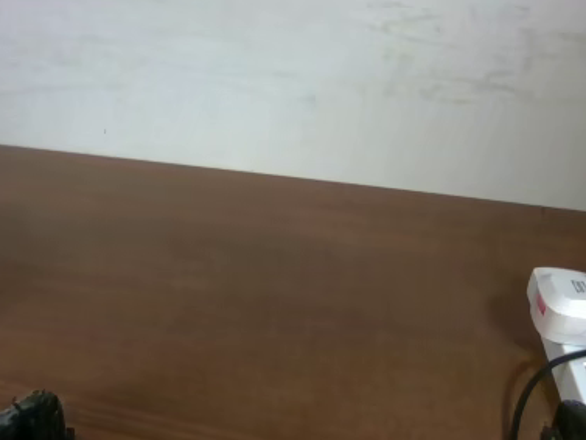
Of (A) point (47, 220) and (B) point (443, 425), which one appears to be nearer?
(B) point (443, 425)

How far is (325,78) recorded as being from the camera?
57.6 cm

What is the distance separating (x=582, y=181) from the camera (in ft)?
1.87

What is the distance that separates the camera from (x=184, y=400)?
12.36 inches

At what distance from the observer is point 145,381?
12.91 inches

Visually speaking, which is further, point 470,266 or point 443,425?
point 470,266

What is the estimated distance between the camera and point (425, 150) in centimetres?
59.0

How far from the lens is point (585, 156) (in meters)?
0.56

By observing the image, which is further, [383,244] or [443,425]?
[383,244]

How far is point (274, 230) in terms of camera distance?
51.3 centimetres

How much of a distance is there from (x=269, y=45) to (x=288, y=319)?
330 millimetres

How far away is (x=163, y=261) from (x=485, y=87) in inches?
15.11

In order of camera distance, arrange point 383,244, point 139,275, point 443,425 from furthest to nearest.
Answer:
point 383,244 > point 139,275 > point 443,425

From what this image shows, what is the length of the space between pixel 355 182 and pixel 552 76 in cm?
24.5

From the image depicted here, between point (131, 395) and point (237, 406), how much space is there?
6.7 centimetres

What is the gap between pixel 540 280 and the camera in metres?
0.36

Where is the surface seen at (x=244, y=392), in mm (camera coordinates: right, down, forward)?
(-31, 111, 322)

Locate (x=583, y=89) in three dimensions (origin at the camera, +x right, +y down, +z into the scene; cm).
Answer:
(31.0, -13.9, 52.7)

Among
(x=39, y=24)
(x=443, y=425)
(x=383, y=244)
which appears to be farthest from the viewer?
(x=39, y=24)

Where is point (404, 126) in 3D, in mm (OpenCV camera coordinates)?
(130, -107, 583)

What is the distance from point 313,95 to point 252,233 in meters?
0.19

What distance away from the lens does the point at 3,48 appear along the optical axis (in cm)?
63.8
